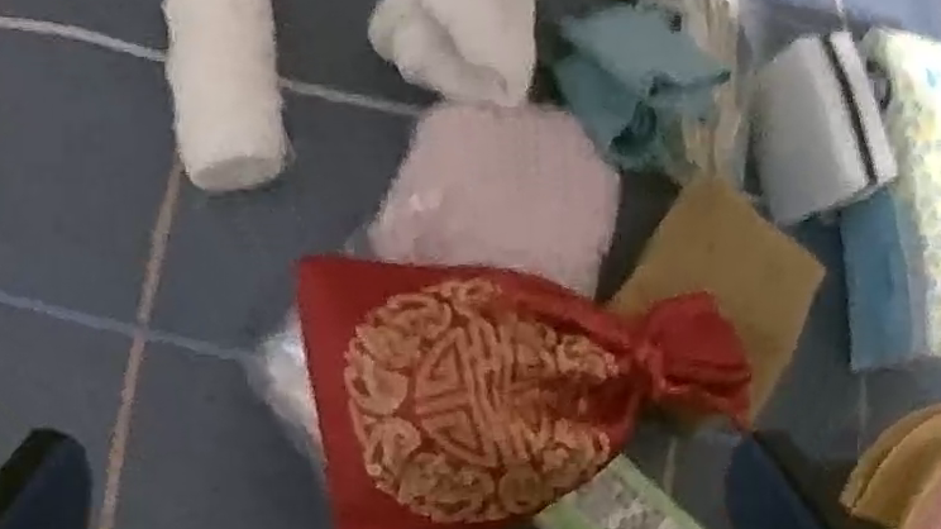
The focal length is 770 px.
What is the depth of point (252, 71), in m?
0.235
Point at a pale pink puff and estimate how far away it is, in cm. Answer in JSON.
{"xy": [505, 196], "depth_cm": 23.0}
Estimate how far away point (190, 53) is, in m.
0.232
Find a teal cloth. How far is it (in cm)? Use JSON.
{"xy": [631, 82], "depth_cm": 22.8}
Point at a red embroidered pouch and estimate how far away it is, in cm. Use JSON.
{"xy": [492, 405], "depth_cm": 17.2}
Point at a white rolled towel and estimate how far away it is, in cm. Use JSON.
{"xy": [227, 70], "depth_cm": 23.2}
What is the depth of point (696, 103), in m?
0.228
